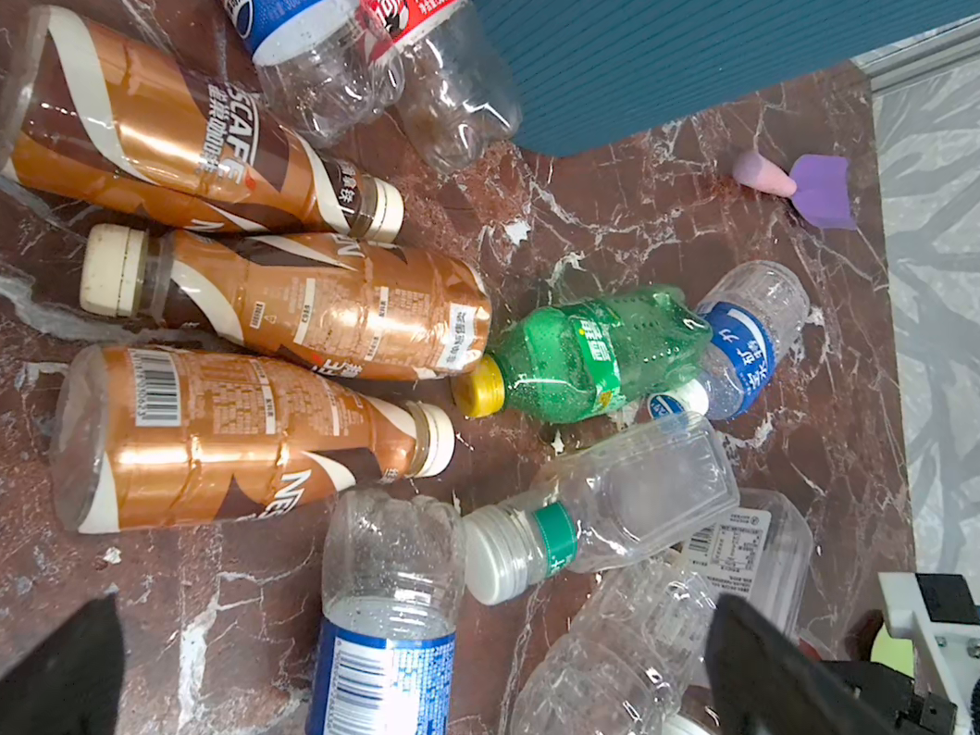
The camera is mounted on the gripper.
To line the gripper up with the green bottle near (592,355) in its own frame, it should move 10.0 cm right and 9.3 cm down.
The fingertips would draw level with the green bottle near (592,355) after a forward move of 21.7 cm.
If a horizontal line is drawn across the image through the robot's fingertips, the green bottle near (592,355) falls above it.
